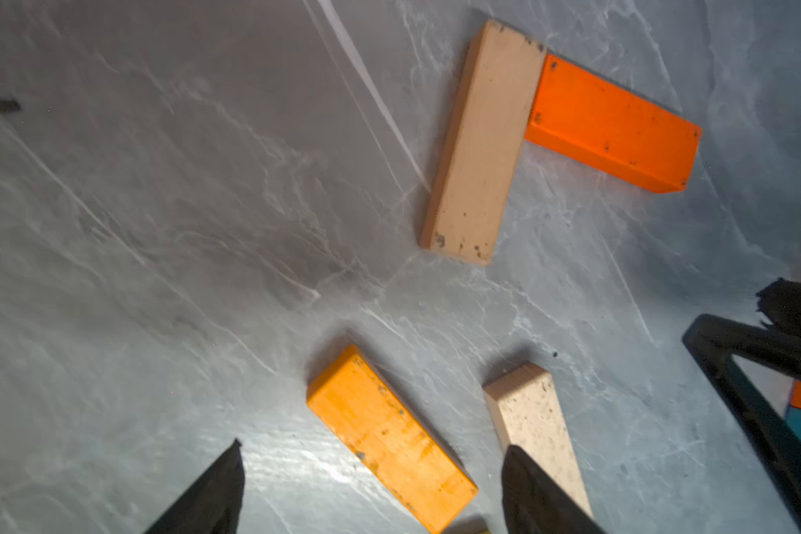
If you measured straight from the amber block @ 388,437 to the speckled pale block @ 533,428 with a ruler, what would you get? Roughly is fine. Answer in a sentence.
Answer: Between the amber block @ 388,437 and the speckled pale block @ 533,428, the distance is 7 centimeters.
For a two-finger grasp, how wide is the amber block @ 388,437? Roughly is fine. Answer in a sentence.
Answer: The real width of the amber block @ 388,437 is roughly 3 centimeters.
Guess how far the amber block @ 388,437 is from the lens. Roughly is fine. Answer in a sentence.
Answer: The distance from the camera to the amber block @ 388,437 is 14 centimeters.
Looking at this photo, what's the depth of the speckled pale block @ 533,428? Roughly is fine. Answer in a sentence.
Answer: From the viewpoint of this photo, the speckled pale block @ 533,428 is 15 centimeters away.
